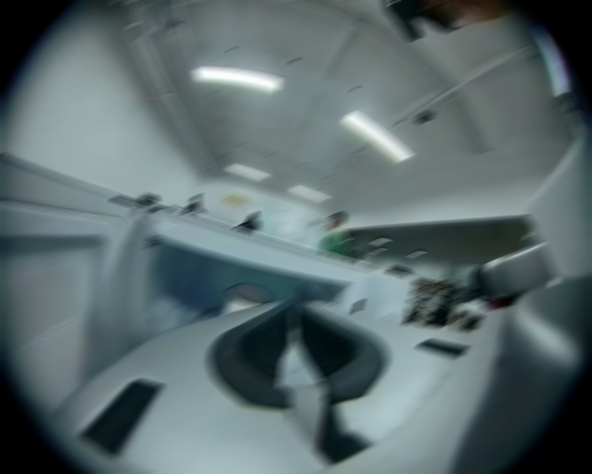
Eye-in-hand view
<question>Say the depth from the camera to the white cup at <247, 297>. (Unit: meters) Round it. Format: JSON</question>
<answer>{"answer_m": 0.2}</answer>
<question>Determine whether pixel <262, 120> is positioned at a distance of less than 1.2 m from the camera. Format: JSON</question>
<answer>{"answer": false}</answer>
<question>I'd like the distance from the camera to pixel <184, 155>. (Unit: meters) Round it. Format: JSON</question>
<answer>{"answer_m": 3.0}</answer>
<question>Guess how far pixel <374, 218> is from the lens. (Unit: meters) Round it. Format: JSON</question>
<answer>{"answer_m": 3.7}</answer>
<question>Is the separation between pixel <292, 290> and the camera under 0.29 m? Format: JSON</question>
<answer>{"answer": false}</answer>
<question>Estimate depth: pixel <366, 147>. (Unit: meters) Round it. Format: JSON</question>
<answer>{"answer_m": 2.7}</answer>
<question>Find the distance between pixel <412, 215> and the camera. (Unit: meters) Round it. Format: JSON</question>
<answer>{"answer_m": 2.6}</answer>
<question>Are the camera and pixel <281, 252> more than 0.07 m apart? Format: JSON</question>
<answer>{"answer": true}</answer>
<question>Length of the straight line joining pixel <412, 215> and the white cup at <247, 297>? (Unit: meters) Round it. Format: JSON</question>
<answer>{"answer_m": 3.6}</answer>
